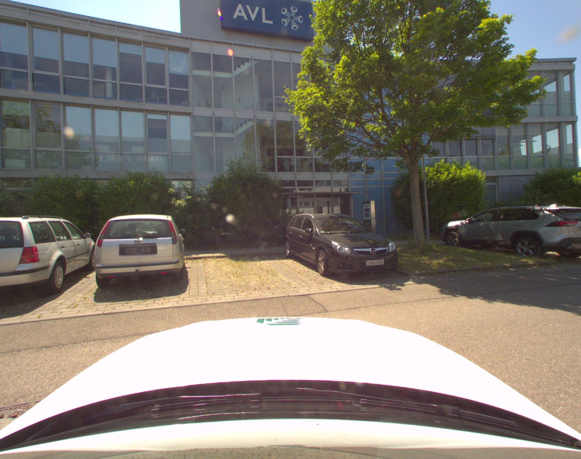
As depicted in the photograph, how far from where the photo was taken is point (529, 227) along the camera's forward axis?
8.80 m

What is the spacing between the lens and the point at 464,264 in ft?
24.6

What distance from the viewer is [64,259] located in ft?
17.8

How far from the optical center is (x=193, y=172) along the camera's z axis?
48.2 feet

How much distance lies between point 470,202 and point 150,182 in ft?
50.0

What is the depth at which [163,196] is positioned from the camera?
1055cm

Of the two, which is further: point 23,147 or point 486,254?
point 23,147

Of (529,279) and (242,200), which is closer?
(529,279)

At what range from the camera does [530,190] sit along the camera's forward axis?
1706 cm

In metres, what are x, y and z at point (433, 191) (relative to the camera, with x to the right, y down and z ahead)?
(7.19, -1.91, 14.23)

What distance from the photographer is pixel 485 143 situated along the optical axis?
20489mm

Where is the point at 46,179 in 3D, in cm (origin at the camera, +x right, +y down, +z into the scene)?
(-939, -188, 989)

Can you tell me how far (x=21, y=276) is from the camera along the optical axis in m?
4.20

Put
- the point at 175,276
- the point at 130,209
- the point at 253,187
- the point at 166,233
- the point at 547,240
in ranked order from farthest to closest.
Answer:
the point at 253,187
the point at 130,209
the point at 547,240
the point at 166,233
the point at 175,276

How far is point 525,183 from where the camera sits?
18.7m

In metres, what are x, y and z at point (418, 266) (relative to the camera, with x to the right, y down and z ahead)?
(3.16, 0.91, 7.08)

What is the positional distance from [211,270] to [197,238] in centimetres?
387

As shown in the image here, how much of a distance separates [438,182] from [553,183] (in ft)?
27.3

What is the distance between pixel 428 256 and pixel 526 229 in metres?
3.14

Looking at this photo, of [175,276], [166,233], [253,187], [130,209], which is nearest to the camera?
[175,276]

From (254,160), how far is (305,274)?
12.1 meters

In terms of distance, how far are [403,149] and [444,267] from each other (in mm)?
4337

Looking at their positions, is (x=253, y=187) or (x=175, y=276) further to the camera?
(x=253, y=187)
